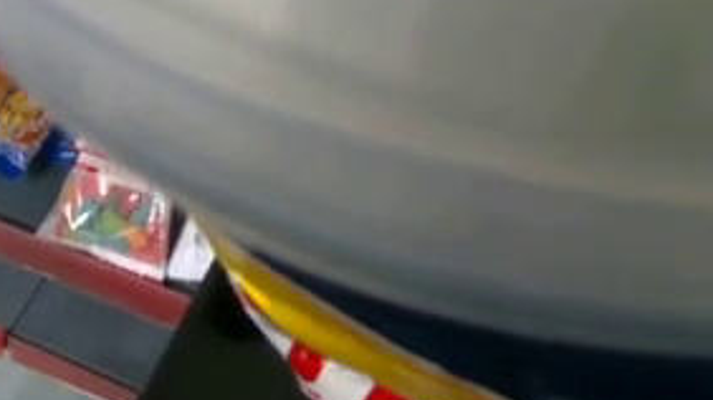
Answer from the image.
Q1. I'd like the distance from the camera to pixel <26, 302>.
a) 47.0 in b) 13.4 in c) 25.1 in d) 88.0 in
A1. a

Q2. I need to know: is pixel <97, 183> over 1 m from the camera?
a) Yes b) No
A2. b

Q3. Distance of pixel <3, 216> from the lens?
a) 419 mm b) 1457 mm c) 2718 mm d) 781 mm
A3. d

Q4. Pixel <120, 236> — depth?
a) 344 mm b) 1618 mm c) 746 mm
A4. c

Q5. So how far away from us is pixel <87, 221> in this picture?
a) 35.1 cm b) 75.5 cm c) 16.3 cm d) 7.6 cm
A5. b

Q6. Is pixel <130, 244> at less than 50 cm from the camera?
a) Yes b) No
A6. b

